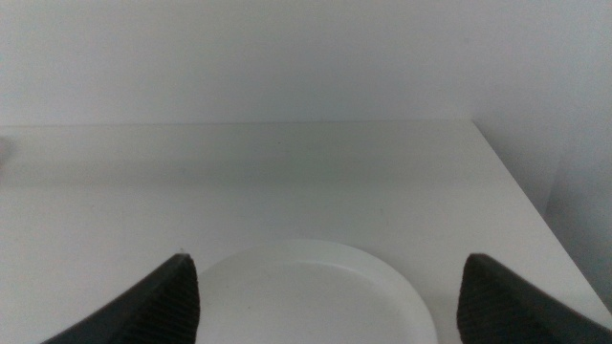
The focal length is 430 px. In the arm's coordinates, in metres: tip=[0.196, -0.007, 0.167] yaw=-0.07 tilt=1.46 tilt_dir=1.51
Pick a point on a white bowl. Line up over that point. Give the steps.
White bowl: pixel (316, 296)
Going straight down, the gripper lands: below the image
Error right in the image ≈ -0.004 m
Error up in the image ≈ 0.161 m
Image right, in the arm's axes = (cos(yaw), sin(yaw)) = (cos(-0.07), sin(-0.07)) = (0.998, -0.070)
Image up, in the arm's axes = (-sin(yaw), cos(yaw)) = (0.070, 0.998)
Move = error right × image right + error up × image up = -0.004 × (0.998, -0.070) + 0.161 × (0.070, 0.998) = (0.007, 0.161) m
Target = tip + move = (0.196, -0.007) + (0.007, 0.161) = (0.203, 0.154) m
Length of the move = √(0.007² + 0.161²) = 0.161 m
Already lined up (within 0.02 m)? 0.161 ≥ 0.02, so no
